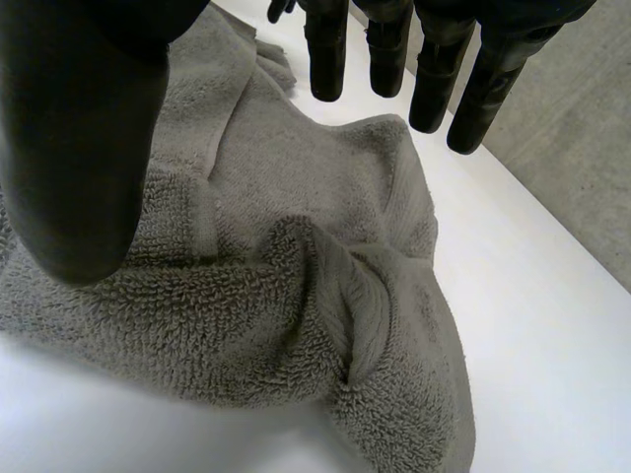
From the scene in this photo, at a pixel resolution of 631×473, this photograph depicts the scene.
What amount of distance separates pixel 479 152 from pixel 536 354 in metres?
0.40

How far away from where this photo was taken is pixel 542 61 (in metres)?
0.60

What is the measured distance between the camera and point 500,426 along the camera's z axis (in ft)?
0.84

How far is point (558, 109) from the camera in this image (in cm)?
59.0

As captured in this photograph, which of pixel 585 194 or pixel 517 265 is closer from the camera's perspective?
pixel 517 265

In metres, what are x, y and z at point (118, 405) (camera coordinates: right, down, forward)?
(-0.082, 0.073, 0.163)

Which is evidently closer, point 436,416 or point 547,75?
point 436,416

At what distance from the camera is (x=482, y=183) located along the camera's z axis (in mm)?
538

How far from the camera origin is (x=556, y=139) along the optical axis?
596 millimetres

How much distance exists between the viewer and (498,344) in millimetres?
309

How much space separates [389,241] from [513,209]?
0.35m

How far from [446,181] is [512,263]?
12.4 cm

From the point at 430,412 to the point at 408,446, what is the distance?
0.01 m

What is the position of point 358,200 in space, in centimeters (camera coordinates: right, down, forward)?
(3.4, -2.4, 28.6)

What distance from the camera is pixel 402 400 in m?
0.14

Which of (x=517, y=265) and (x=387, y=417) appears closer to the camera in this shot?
(x=387, y=417)

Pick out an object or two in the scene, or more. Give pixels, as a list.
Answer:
- towel (277, 297)

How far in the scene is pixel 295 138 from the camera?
320 mm
